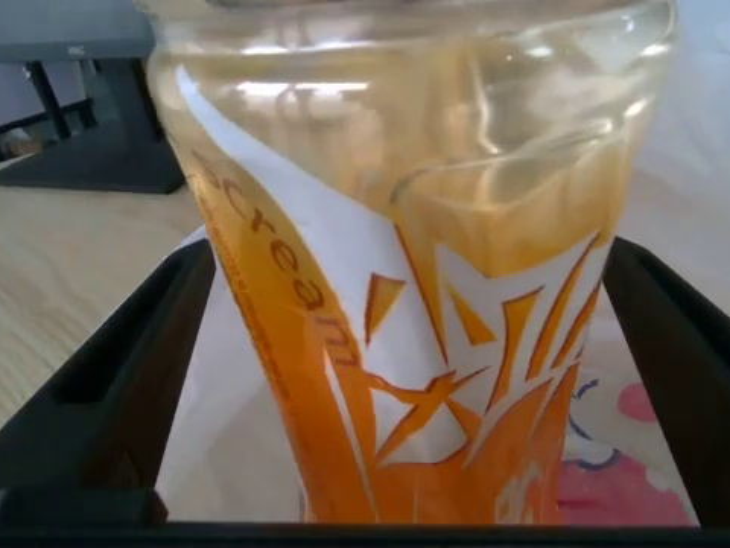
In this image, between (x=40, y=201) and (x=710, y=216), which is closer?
(x=710, y=216)

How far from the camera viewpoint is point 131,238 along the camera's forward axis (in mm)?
360

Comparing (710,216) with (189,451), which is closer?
(189,451)

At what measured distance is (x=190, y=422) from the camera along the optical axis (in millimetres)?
206

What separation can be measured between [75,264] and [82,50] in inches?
8.56

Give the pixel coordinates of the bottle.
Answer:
(406,274)

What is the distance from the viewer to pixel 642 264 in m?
0.110

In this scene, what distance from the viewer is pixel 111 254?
340 millimetres

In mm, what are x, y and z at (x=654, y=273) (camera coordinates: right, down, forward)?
(63, 0, 107)

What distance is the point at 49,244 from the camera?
0.362 m

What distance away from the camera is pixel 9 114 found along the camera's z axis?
83.7cm

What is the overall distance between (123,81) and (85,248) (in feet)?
0.668

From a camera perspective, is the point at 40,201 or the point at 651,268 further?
the point at 40,201

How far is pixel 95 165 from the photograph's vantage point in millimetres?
471

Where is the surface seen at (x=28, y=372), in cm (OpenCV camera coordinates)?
(-16.5, 4.8, 24.5)

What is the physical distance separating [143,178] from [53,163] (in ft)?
0.443

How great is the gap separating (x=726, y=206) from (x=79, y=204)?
48.5cm

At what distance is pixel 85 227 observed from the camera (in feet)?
1.253
